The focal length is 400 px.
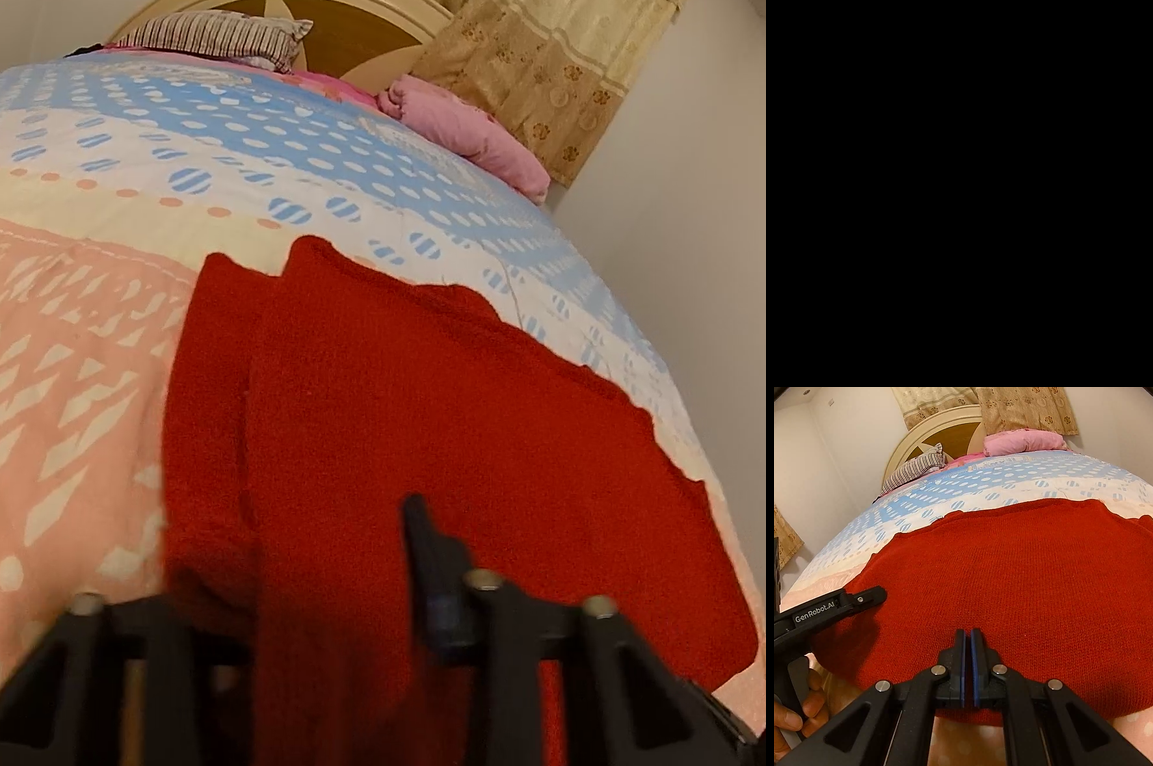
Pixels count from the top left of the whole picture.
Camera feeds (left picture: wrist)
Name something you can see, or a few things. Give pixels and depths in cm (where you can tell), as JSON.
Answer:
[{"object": "white wall", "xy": [744, 285]}, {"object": "red knitted garment", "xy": [419, 428], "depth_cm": 15.0}]

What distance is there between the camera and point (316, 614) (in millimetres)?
82

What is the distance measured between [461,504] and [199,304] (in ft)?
0.412

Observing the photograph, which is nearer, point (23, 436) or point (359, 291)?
point (23, 436)

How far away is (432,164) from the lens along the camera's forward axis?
66.1 centimetres

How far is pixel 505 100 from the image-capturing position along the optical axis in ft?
4.134

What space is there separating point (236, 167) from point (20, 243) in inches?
7.28

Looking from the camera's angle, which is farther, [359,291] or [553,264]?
[553,264]

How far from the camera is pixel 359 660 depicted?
7.9 cm

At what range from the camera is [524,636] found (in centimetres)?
6.2

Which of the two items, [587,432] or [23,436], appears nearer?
[23,436]

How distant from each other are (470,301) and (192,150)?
25.3 centimetres

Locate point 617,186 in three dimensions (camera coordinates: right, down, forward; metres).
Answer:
(1.166, -0.960, 1.550)

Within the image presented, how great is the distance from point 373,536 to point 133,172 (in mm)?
267

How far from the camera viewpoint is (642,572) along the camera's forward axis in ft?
0.549

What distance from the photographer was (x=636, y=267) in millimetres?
1658

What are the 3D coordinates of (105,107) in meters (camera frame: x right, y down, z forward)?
(-0.290, -0.313, 0.281)

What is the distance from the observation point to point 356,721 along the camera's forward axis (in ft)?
0.229
